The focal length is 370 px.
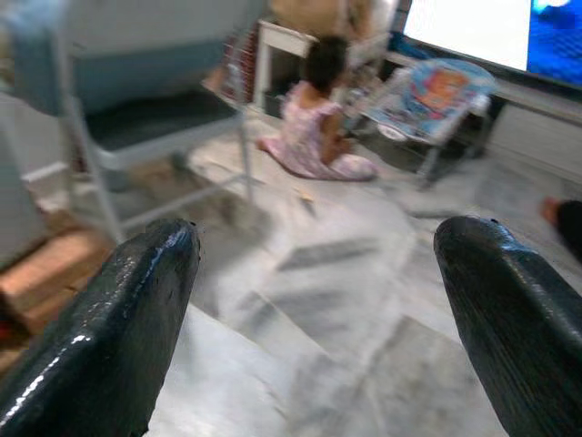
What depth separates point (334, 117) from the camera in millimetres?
1307

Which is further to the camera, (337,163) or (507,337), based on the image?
(337,163)

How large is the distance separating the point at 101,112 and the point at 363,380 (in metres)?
0.882

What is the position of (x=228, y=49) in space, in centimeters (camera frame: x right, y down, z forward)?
(-15.9, -42.8, 95.1)

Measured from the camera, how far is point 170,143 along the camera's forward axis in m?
0.858

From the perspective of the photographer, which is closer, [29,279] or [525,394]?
[525,394]

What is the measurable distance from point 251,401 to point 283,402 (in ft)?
0.231

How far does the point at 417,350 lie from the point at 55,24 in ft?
3.361

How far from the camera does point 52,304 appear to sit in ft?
2.617

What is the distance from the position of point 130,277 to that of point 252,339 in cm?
90.6

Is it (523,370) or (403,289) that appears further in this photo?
(403,289)

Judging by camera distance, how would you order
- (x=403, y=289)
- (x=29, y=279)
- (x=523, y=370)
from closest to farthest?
(x=523, y=370)
(x=29, y=279)
(x=403, y=289)

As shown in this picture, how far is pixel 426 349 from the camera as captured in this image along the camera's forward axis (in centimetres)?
95.4

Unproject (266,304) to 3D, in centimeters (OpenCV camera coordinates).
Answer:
(-6.3, 24.0, 100.1)

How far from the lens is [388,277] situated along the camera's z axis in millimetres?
1124

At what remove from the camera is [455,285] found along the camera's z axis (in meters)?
0.091

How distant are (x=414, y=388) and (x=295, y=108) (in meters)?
0.977

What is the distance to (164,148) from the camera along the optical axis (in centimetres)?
85.3

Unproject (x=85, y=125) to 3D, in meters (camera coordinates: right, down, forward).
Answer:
(-0.457, -0.203, 0.824)

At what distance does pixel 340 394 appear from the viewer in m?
0.846

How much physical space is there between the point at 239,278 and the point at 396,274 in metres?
0.478

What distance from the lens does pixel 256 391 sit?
0.832 m

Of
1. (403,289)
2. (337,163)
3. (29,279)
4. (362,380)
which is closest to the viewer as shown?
(29,279)
